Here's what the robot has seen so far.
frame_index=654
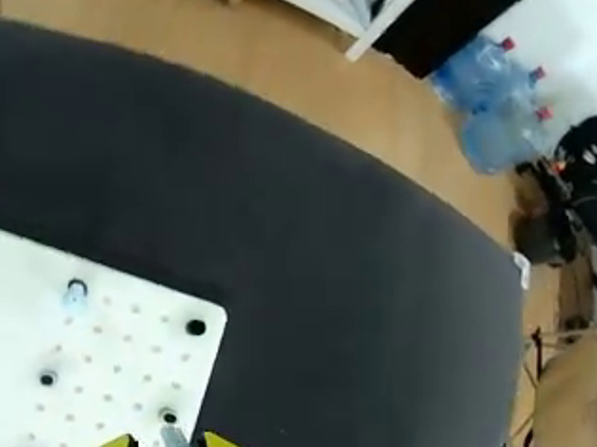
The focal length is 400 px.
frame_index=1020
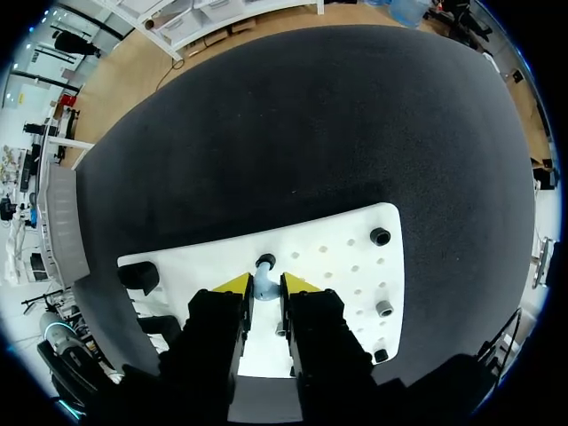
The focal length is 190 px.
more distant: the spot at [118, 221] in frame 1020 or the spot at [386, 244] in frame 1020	the spot at [118, 221] in frame 1020
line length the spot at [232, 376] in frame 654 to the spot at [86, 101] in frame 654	230 millimeters
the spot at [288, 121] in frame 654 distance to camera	341 millimeters
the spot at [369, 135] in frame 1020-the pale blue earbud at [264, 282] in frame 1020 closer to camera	the pale blue earbud at [264, 282] in frame 1020
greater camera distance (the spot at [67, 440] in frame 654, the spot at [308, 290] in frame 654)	the spot at [308, 290] in frame 654
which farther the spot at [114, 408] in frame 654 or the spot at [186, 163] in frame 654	the spot at [186, 163] in frame 654
